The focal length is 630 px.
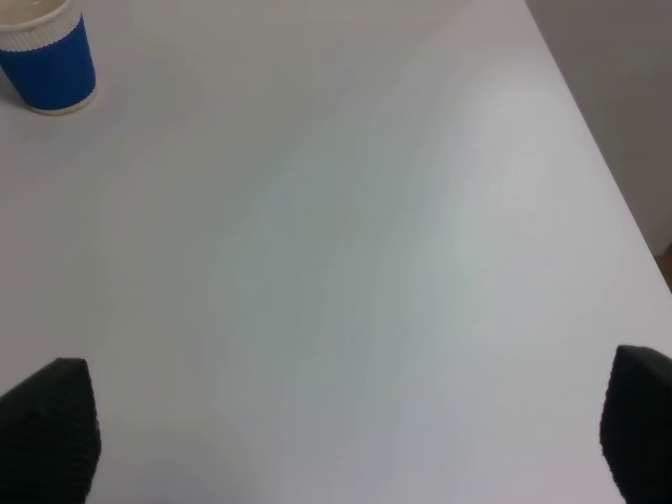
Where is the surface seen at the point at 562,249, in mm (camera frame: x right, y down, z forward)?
(155, -5, 431)

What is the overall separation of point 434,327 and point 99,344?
20.2 centimetres

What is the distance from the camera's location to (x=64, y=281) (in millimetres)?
408

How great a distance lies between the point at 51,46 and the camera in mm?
459

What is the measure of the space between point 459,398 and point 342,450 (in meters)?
0.074

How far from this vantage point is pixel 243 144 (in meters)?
0.491

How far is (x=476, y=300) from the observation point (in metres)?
0.404

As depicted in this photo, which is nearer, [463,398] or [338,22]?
[463,398]

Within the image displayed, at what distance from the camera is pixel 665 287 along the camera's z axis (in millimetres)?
415

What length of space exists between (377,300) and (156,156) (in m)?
0.207

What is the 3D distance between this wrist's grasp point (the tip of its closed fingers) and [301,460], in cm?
23.3

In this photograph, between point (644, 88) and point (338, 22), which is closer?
point (338, 22)

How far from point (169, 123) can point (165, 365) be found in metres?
0.218

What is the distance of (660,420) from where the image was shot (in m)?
0.104

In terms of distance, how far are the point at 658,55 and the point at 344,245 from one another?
0.616 m

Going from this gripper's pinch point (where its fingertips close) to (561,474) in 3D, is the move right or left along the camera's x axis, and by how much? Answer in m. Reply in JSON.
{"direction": "right", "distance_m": 0.116}

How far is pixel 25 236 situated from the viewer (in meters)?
0.431

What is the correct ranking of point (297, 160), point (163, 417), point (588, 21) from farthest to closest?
point (588, 21)
point (297, 160)
point (163, 417)

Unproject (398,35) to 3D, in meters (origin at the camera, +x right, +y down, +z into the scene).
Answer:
(0.060, -0.203, 0.583)

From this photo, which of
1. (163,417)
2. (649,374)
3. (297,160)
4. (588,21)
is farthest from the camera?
(588,21)

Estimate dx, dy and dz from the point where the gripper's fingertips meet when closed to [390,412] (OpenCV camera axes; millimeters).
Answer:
(27, 57, 236)

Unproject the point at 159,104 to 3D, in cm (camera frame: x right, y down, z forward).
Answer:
(-14.2, -12.4, 51.9)

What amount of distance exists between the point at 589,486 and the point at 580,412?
4.2 cm

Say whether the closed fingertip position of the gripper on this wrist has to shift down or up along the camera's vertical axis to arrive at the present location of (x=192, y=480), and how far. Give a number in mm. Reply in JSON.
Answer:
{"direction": "down", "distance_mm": 86}

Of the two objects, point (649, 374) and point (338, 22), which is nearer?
point (649, 374)

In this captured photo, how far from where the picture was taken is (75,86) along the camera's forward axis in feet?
1.623

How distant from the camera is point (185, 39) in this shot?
0.576 metres
